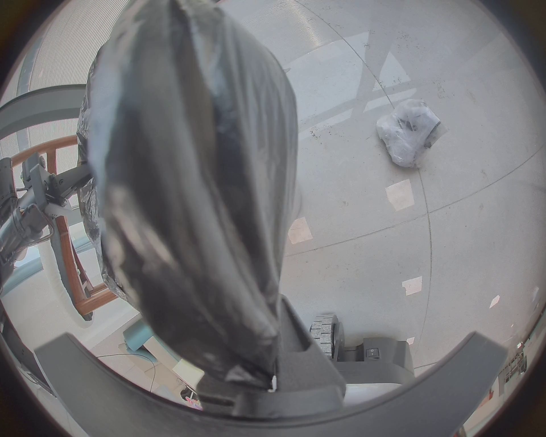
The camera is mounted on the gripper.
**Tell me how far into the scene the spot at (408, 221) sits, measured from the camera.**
About 272 mm from the camera.

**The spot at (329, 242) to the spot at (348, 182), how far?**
Looks like 160 mm.

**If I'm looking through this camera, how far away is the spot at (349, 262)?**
Depth: 362 mm.

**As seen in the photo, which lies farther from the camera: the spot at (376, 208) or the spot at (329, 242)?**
The spot at (329, 242), by depth.

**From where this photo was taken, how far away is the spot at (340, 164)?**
313 mm or so.

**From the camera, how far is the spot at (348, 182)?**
About 316 mm from the camera.

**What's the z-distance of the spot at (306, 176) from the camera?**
It's about 352 mm away.

